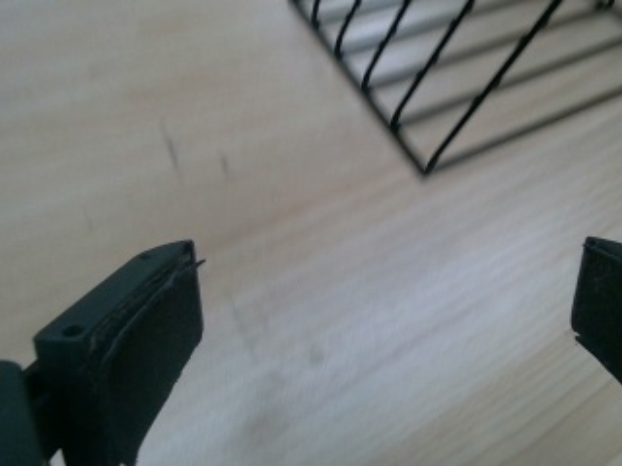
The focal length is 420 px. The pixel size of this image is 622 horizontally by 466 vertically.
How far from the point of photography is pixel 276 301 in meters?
0.171

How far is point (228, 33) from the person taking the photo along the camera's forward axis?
25.2 cm

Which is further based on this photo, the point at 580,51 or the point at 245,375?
the point at 580,51

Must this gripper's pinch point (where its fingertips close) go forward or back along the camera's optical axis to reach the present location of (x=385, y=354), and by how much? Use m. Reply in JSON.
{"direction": "forward", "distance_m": 0.047}

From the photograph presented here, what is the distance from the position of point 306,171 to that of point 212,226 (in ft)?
0.164

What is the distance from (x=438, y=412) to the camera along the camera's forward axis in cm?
14.8

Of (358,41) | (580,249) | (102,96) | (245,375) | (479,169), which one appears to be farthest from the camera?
(358,41)

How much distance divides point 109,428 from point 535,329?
0.155 m

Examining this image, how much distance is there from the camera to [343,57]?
0.241 m

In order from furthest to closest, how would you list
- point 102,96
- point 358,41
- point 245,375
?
point 358,41, point 102,96, point 245,375

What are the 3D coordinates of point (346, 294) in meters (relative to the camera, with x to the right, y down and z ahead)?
(0.015, 0.025, 0.172)

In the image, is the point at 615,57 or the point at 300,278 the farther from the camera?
the point at 615,57

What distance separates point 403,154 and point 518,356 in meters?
0.105

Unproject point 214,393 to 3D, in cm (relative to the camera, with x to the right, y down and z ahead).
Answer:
(-3.4, 5.8, 15.5)

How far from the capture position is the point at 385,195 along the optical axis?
0.638 feet

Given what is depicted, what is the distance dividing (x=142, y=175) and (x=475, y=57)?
19.5 cm

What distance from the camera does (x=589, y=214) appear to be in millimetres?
187

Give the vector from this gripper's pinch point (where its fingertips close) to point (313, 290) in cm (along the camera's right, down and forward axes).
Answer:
(-1.7, 1.6, 6.1)

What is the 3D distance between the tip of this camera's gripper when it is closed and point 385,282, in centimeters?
6.4

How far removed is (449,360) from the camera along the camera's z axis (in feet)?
0.515

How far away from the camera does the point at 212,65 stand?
23.9 centimetres

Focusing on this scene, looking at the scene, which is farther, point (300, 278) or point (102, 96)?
point (102, 96)

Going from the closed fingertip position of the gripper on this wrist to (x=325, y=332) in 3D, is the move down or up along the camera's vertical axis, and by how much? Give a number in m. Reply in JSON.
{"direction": "down", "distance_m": 0.031}

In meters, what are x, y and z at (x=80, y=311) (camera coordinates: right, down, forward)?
(-0.035, 0.012, 0.067)

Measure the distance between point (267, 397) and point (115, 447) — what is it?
0.094 metres

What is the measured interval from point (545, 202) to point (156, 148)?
18.8 cm

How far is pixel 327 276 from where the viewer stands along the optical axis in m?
0.176
